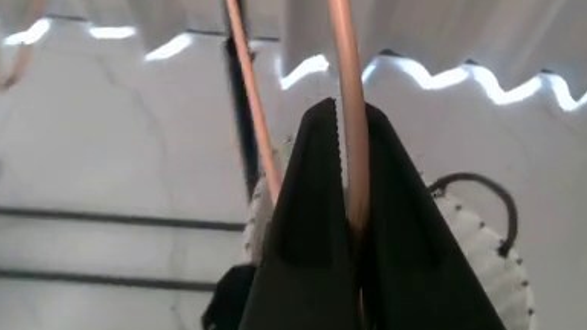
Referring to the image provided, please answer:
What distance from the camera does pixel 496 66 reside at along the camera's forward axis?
1334 mm

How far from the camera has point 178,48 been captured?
4.631 feet

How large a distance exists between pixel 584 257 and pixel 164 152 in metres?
1.06

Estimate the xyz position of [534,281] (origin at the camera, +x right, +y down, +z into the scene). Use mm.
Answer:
(560, 271, 1162)

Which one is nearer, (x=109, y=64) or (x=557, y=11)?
(x=557, y=11)

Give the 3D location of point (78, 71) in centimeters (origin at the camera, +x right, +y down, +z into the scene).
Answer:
(-60.1, -26.4, 137.0)

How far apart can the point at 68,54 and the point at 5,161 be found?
1.153 feet

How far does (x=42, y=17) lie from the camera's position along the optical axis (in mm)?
1437

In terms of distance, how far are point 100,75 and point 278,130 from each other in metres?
0.53

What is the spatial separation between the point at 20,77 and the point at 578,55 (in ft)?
4.88

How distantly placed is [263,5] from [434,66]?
505mm

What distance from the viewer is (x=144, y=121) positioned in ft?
4.28

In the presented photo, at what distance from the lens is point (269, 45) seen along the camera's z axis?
142.3 centimetres

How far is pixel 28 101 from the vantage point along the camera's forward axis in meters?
1.32

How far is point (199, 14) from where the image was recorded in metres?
1.37

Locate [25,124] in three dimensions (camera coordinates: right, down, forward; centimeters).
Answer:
(-69.9, -10.7, 128.5)

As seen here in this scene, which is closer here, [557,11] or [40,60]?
[557,11]

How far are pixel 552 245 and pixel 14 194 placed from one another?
4.286 feet

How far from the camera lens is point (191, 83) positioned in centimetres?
136.4

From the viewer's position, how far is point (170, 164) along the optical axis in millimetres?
1251
